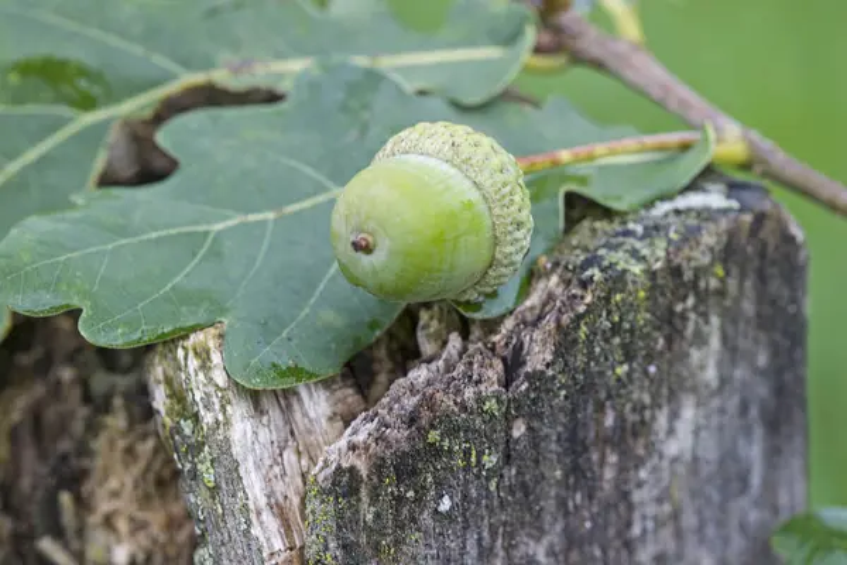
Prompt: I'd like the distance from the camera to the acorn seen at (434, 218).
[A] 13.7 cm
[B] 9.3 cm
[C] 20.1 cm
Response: [A]

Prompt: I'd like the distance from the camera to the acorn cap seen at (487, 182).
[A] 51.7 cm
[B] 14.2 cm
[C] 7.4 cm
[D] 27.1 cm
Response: [B]

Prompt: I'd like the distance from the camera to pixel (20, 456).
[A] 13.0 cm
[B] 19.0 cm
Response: [B]

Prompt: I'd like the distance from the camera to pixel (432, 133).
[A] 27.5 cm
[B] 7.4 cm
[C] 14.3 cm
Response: [C]

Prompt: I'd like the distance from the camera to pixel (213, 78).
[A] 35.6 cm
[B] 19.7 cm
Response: [B]

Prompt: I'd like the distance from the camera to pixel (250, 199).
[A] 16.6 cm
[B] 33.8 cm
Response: [A]

